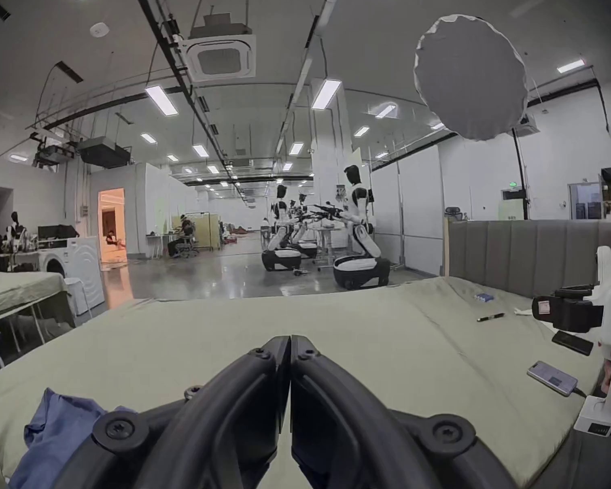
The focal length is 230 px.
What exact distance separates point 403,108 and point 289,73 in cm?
451.3

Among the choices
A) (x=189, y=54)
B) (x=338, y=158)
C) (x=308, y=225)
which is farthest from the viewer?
(x=338, y=158)

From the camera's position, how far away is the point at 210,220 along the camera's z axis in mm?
7229

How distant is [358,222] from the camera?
2.719 meters

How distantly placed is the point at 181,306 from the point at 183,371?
588mm

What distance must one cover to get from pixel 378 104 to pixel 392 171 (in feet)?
16.798

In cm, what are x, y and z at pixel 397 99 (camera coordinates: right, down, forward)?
(338.4, -508.4, 673.6)

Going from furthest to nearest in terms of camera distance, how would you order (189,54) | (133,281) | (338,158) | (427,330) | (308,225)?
(338,158) → (308,225) → (133,281) → (189,54) → (427,330)

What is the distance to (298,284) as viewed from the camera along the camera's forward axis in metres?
3.311

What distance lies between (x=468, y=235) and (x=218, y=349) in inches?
53.91

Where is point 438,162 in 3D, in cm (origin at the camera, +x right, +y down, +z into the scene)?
(175.2, -104.5, 256.6)

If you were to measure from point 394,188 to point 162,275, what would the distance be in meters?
4.756

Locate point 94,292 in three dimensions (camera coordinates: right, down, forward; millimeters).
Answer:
(-2424, 583, 1869)

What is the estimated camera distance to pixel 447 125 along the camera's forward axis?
1.285 meters

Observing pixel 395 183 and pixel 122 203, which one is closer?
pixel 395 183

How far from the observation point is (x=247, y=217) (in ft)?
25.510

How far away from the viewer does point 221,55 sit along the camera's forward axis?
2329 millimetres

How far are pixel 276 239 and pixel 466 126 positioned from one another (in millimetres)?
3477

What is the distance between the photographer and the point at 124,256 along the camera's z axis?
5899 mm

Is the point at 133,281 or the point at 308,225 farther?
the point at 308,225

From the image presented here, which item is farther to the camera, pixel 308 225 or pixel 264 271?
pixel 308 225

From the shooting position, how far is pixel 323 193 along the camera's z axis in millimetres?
6376

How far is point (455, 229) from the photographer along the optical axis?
1252 millimetres
